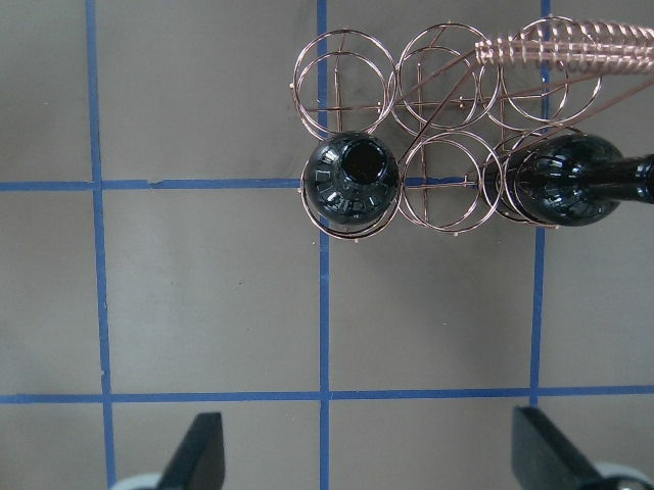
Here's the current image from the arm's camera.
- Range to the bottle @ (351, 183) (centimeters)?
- approximately 26.1 centimeters
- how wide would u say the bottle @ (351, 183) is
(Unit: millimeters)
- approximately 72 millimeters
